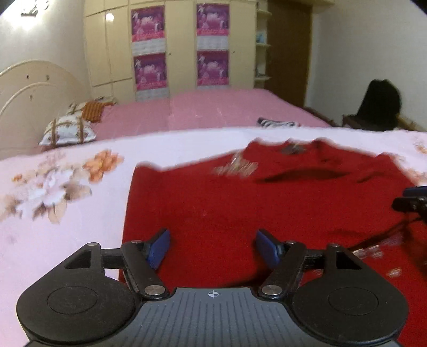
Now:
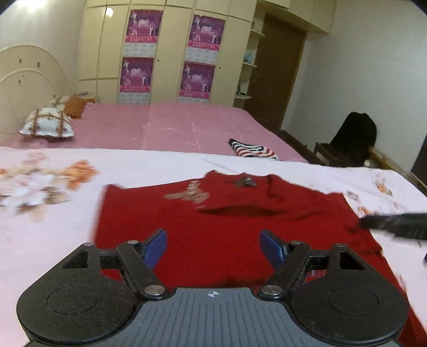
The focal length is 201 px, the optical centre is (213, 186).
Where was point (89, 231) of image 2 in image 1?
[118, 222]
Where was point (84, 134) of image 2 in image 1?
[107, 135]
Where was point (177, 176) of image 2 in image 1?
[216, 151]
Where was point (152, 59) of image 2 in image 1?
[164, 54]
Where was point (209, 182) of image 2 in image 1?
[254, 151]
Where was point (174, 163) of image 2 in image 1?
[209, 138]
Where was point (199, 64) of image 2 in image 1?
[212, 51]
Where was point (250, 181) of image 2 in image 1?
[298, 147]
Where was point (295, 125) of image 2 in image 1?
[319, 101]
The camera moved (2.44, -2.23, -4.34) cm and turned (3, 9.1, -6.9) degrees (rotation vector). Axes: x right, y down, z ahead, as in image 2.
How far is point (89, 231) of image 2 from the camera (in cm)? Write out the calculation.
In image 1: (118, 222)
Lens distortion: too large to triangulate
Estimated depth ≈ 20.9 cm
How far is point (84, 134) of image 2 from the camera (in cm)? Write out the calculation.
In image 1: (107, 135)
Lens distortion: too large to triangulate
Estimated depth ≈ 105.8 cm
